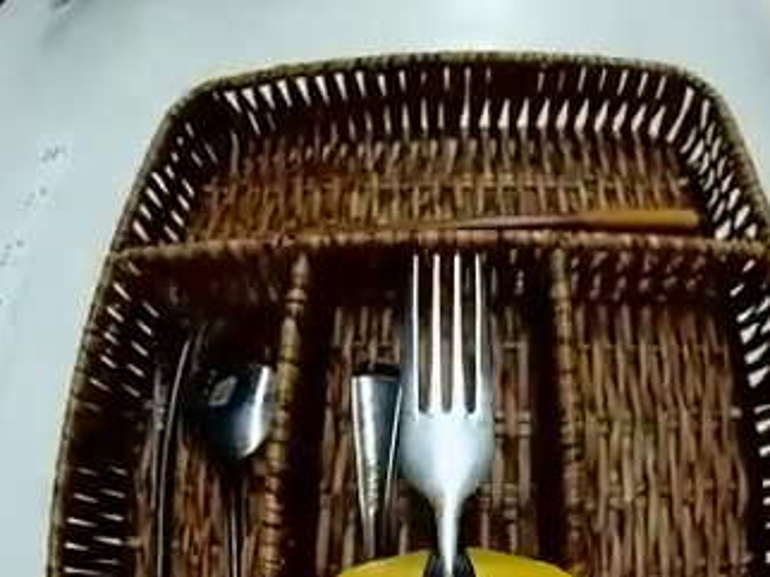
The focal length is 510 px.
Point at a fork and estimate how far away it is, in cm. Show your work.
Location: (445, 432)
Edge pixels: (402, 428), (491, 428)
Apparent span = 491 − 402 = 89 px
Actual span ≈ 2.4 cm
Distance from the camera = focal length × actual span ÷ apparent span = 510 × 2.4 ÷ 89 = 13.8 cm
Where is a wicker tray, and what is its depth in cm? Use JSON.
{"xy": [658, 458], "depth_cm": 16.8}
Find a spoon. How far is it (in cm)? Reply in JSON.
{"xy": [233, 410], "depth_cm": 17.8}
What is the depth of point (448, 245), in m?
0.160
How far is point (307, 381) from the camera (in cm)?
16.1
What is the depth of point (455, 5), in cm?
29.2
